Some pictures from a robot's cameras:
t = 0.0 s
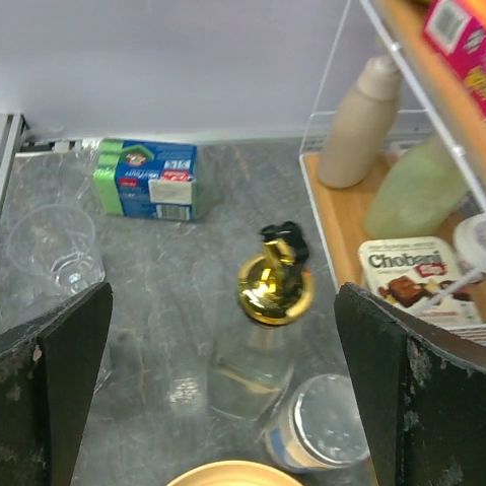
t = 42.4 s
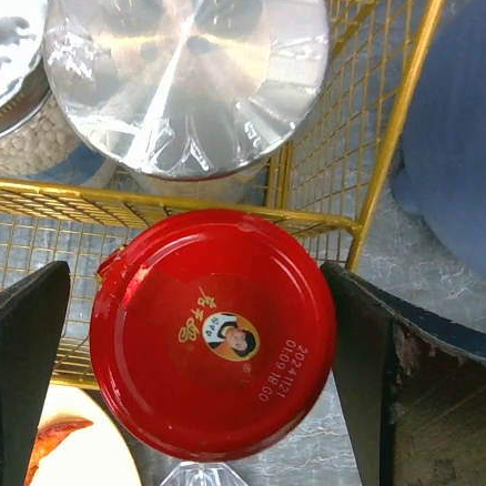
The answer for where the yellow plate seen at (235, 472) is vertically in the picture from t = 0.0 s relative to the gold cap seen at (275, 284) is down.
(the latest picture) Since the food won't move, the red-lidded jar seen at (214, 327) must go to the left in the image to meet it.
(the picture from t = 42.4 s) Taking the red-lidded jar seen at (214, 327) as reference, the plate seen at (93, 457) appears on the left side in the photo.
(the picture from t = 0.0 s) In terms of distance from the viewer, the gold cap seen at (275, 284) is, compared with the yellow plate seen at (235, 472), closer.
